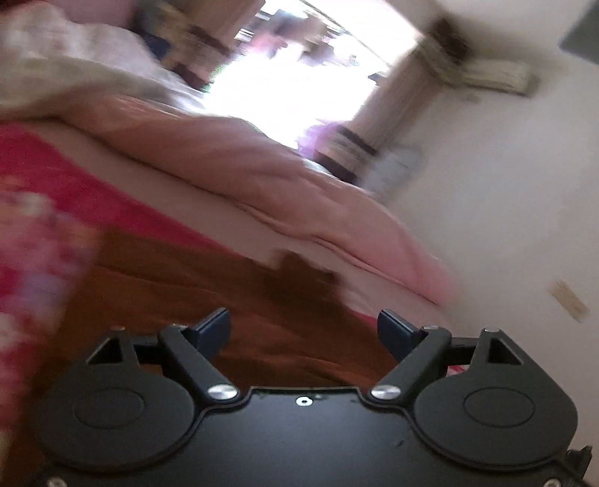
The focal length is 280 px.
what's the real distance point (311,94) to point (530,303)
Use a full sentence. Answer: The 3D distance between point (311,94) and point (530,303) comes to 8.6 ft.
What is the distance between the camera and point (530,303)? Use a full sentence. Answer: Seen from the camera, point (530,303) lies at a depth of 3.5 ft.
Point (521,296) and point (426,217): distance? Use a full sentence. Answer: The vector from point (521,296) to point (426,217) has a length of 3.3 ft.
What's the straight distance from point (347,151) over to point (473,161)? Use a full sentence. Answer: From point (347,151) to point (473,161) it is 3.6 ft.
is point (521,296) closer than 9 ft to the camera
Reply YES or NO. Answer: YES.
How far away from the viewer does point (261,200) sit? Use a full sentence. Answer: The photo places point (261,200) at a depth of 2.2 ft.
